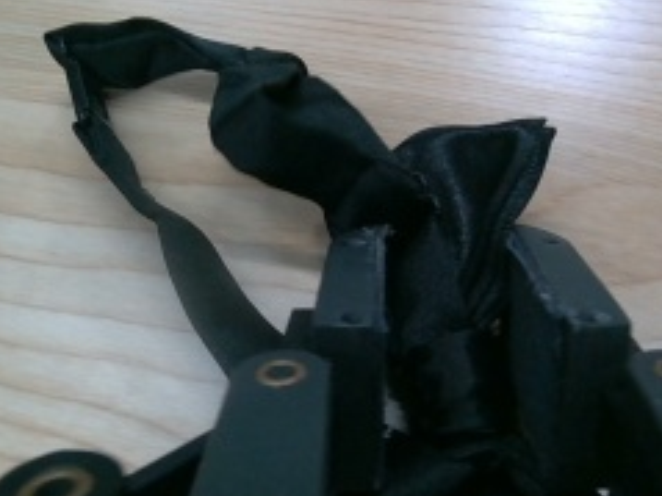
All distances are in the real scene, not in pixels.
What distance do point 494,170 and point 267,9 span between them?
0.089 m

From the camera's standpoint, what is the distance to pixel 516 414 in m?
0.082

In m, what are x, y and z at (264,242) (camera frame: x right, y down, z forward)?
(-0.013, -0.001, 0.120)

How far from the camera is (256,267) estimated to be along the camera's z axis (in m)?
0.121

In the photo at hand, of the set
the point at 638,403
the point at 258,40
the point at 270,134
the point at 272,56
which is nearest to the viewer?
the point at 638,403

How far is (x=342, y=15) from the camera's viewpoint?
0.513 feet

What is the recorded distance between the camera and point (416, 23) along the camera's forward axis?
15.2 cm

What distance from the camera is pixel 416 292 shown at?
0.312 ft

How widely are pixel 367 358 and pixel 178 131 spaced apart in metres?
0.089

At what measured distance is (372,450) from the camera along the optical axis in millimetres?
73

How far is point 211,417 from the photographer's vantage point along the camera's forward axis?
0.108 metres

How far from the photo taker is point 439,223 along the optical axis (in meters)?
0.101

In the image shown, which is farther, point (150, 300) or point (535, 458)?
point (150, 300)

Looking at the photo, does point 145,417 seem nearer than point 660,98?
Yes

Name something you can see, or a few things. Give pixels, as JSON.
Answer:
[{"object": "black bow tie", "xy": [286, 126]}]

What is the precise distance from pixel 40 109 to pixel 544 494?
0.137m

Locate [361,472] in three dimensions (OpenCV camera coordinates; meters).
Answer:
(0.004, 0.027, 0.074)

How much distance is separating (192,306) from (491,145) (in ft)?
0.204
